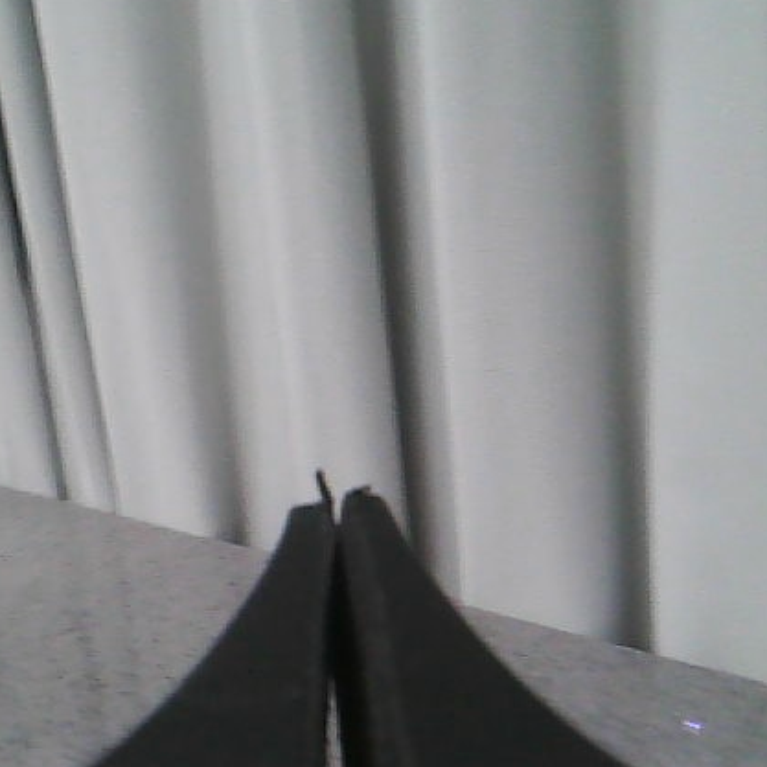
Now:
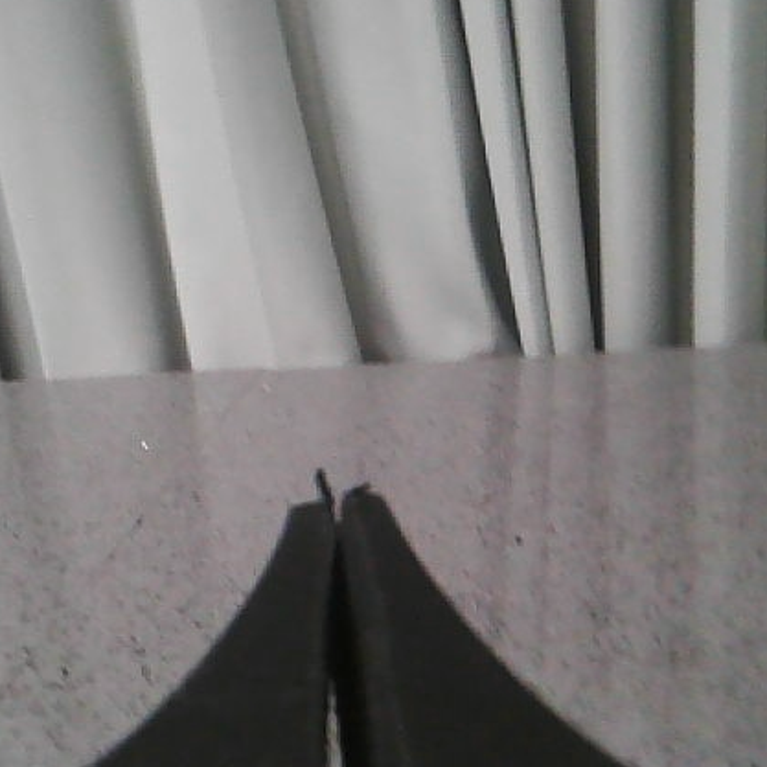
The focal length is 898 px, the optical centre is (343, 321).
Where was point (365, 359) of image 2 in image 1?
out of view
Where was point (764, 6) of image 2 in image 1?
out of view
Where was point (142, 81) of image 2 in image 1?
[646, 266]
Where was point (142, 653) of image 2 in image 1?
out of view
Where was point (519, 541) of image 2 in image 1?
out of view
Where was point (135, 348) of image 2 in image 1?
[579, 588]
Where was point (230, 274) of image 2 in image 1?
[737, 542]
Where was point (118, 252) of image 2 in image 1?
[576, 469]
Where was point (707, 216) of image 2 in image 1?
out of view
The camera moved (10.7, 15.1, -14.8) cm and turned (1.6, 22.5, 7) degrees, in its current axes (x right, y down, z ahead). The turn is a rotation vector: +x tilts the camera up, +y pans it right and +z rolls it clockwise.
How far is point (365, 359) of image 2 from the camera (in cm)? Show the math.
In image 1: out of view, so can't triangulate
Depth ~ 68.7 cm
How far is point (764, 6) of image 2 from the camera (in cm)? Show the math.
In image 1: out of view, so can't triangulate
Depth ~ 55.7 cm
